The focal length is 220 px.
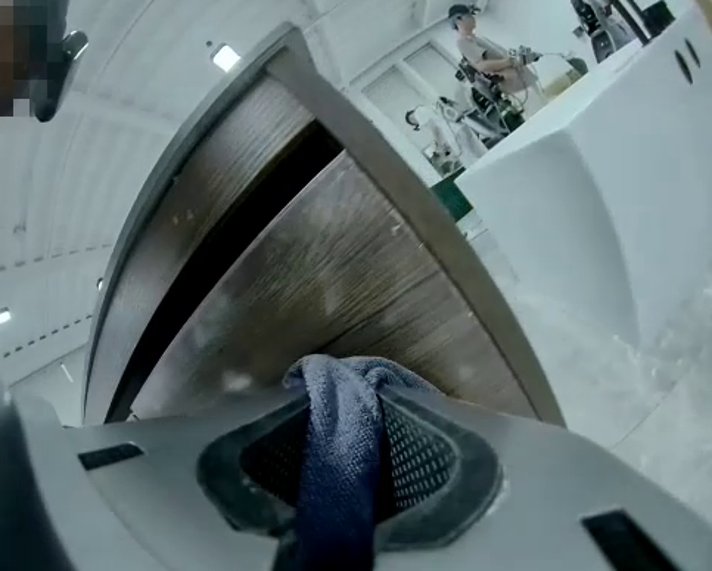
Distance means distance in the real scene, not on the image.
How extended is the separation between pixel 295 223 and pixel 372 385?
0.094 m

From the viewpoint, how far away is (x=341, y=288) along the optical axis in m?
0.124

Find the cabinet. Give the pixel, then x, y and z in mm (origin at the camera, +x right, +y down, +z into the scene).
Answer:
(335, 266), at (-11, -11, 122)

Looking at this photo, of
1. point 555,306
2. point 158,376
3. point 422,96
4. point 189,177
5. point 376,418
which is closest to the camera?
point 376,418

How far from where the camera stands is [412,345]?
5.01 inches

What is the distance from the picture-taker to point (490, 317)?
11.7cm

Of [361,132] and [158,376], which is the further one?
[158,376]

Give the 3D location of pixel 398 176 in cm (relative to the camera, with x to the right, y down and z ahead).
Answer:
(2.2, -5.5, 10.5)

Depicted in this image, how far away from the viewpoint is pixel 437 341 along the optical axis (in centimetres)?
12.5

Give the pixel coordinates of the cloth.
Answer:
[332, 496]

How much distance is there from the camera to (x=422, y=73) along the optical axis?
274.9 centimetres

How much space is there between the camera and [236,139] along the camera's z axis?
0.353 feet

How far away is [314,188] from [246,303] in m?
0.081

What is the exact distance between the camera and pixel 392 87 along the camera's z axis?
2918mm

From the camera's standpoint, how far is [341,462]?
80 mm

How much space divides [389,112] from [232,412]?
13.614 feet

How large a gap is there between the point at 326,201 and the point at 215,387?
16.6 centimetres

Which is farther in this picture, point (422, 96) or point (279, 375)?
point (422, 96)

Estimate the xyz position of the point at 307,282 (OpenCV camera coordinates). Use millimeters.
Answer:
(-28, -2, 125)
